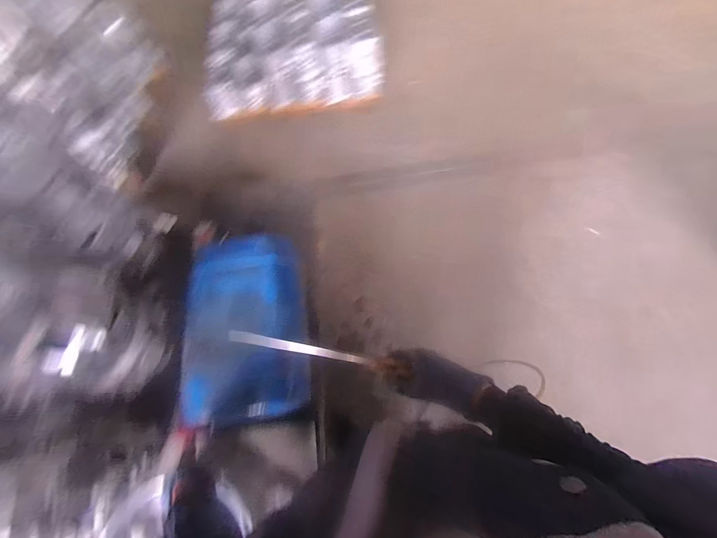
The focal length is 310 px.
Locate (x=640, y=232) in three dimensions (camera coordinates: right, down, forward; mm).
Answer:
(1276, -167, 1414)

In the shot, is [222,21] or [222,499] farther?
[222,21]

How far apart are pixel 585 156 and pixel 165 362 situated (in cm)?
209.5

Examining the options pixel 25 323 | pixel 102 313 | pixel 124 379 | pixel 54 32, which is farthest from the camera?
pixel 54 32

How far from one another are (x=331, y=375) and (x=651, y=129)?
76.28 inches

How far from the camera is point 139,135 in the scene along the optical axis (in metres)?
1.625

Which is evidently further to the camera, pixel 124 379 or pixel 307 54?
pixel 307 54

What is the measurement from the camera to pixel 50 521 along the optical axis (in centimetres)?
58.0

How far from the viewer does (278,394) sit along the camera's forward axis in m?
0.746

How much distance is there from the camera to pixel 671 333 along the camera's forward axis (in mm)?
1273

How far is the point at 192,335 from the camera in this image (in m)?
0.750

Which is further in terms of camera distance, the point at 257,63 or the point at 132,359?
the point at 257,63

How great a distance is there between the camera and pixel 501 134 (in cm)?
187.8

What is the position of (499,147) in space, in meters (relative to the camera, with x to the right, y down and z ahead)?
(0.834, -0.720, 1.853)

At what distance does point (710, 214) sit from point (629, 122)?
1.978 ft

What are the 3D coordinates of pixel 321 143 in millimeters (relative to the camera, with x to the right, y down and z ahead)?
(-249, -849, 2116)

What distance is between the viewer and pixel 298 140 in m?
2.037

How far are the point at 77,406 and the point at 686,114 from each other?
8.736 feet

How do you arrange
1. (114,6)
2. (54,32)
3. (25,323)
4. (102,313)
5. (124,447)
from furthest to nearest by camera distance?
(114,6) → (54,32) → (124,447) → (102,313) → (25,323)

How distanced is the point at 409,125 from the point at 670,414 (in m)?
1.933

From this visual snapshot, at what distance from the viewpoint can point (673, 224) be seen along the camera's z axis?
1.343 metres

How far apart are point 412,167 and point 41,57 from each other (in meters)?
1.747

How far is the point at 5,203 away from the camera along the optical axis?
655 millimetres
